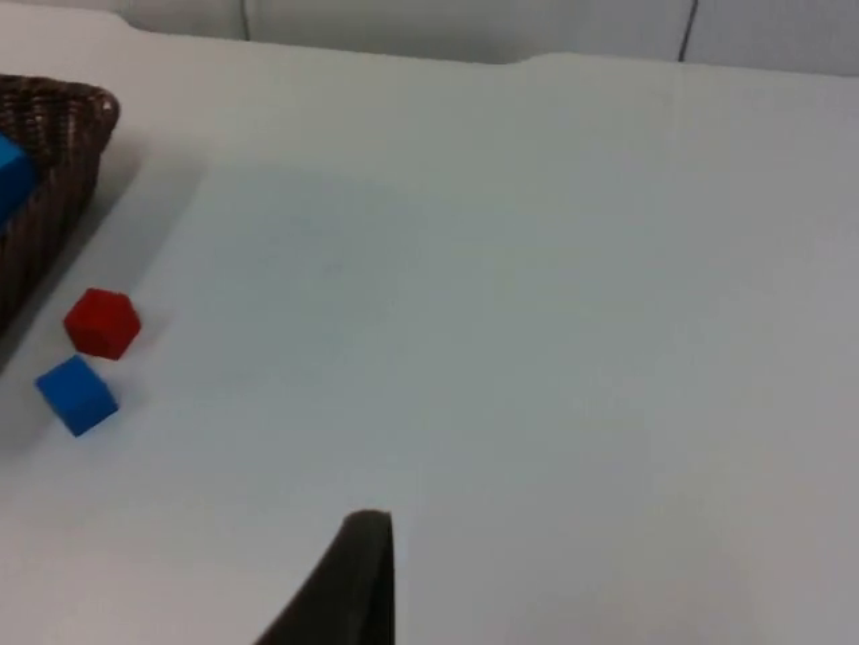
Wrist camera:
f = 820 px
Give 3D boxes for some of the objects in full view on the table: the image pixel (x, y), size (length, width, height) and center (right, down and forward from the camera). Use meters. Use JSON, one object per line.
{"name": "red cube", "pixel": [104, 324], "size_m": [0.034, 0.030, 0.029], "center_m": [-0.199, 0.004, 0.507]}

